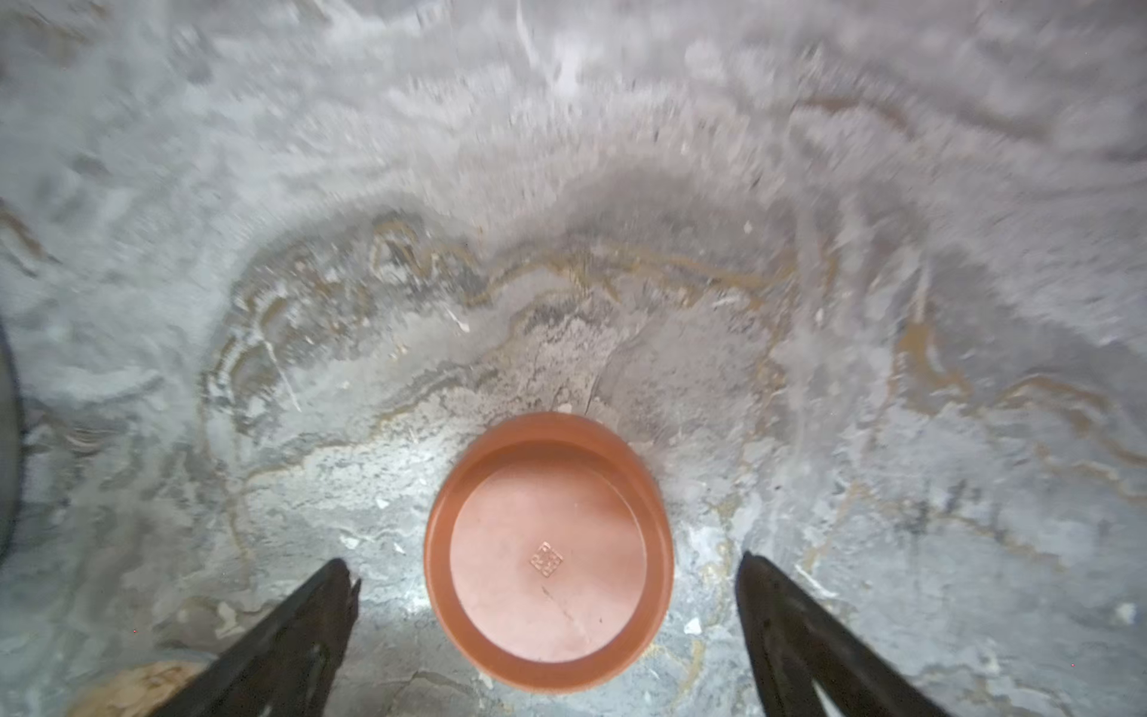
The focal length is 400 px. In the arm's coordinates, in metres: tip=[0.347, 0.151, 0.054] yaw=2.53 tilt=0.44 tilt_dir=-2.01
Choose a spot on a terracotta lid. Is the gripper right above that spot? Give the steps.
Terracotta lid: pixel (547, 566)
Spot straight below the gripper: (561, 518)
Offset right in the image ≈ -0.004 m
Offset up in the image ≈ -0.015 m
Image right, in the arm's axes = (cos(yaw), sin(yaw)) = (cos(2.53), sin(2.53)) = (-0.819, 0.574)
Image up, in the arm's axes = (-sin(yaw), cos(yaw)) = (-0.574, -0.819)
Move = offset right × image right + offset up × image up = -0.004 × (-0.819, 0.574) + (-0.015) × (-0.574, -0.819) = (0.012, 0.010) m
Target = tip + move = (0.347, 0.151) + (0.012, 0.010) = (0.359, 0.161) m
Length of the move = √(0.012² + 0.010²) = 0.016 m
Lined up (within 0.02 m)? 0.016 < 0.02, so yes
